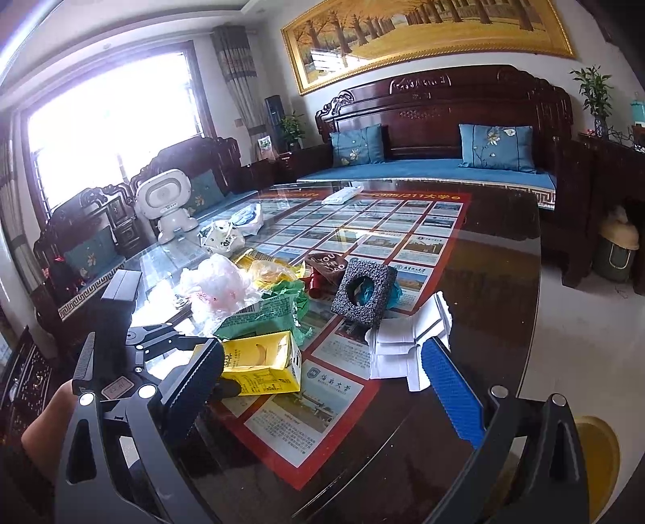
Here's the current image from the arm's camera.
how far away is the surface at (149, 135) from the camera in this shot
In meters, please. No need to be exact. Answer: 1.7
Which one is more distant from the lens: the surface at (299, 271) or the surface at (483, 197)? Answer: surface at (483, 197)
How much distance separates the camera from the surface at (345, 116), in meters? No need to be exact. Answer: 1.9
How far does the camera sit from the surface at (291, 177), in meters? No need to be exact. Answer: 1.9
